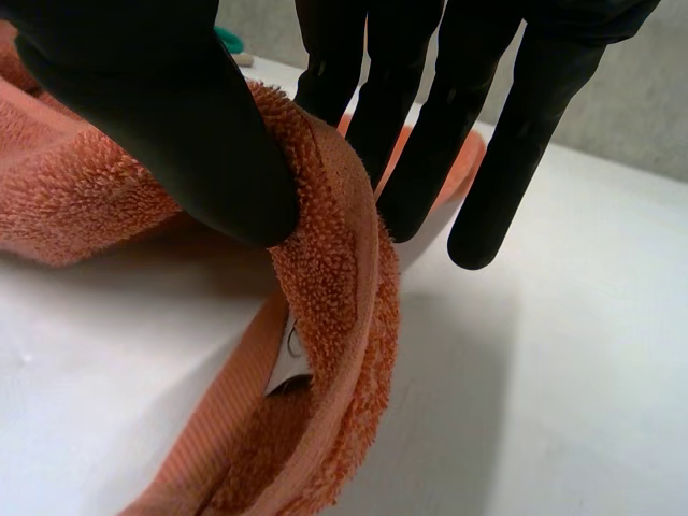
camera to pixel [614, 171] distance pls
I need it in millimetres. Leave out the unit. 516
Estimate depth: pixel [639, 149]. I need it in millimetres. Leave out the unit. 546
Estimate the distance from the camera to pixel [653, 190]. I need it in millimetres. Leave out the unit. 476
Need depth of pixel [591, 176] from the camera. I need it in millimetres. Leave out the unit. 475
need distance pixel [614, 171] to pixel [614, 60]
I need it in millimetres. Leave out the unit. 140
